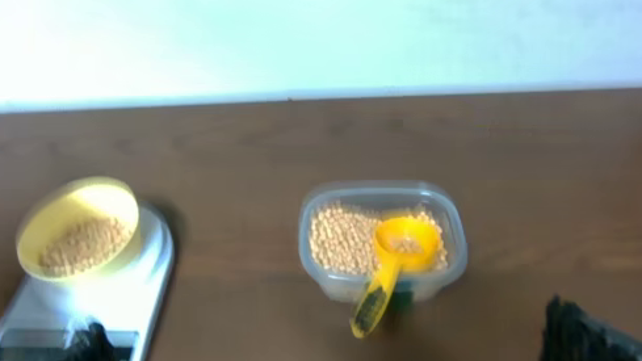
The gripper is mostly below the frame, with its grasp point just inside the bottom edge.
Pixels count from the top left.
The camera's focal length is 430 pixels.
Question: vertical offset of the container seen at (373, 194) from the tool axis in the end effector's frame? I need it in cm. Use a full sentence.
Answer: The TCP, moving up or down in the gripper's frame to center on the container seen at (373, 194), needs to go 10.9 centimetres down.

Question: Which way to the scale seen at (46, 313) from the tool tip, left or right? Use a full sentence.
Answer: Relative to the end effector, the scale seen at (46, 313) falls on the left.

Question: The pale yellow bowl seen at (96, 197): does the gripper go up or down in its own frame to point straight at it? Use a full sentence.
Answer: For pointing at the pale yellow bowl seen at (96, 197), the required vertical shift in the end effector's frame is down.

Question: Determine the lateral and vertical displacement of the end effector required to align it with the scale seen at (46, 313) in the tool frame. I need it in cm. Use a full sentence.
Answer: To line the gripper up with the scale seen at (46, 313) in its own frame, it should move 27.4 centimetres to the left and 20.7 centimetres down.

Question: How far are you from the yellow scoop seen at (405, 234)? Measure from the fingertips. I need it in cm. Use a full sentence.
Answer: The gap between the jaw tips and the yellow scoop seen at (405, 234) is about 36.5 centimetres.

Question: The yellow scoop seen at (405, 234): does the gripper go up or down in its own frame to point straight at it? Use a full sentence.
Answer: In the gripper's own frame, pointing straight at the yellow scoop seen at (405, 234) requires the gripper to move down.

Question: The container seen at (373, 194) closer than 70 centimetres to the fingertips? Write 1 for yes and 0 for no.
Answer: 1

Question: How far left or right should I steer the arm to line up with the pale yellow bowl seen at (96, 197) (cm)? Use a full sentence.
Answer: The horizontal offset in the image from the tool tip to the pale yellow bowl seen at (96, 197) is 24.1 centimetres to the left.

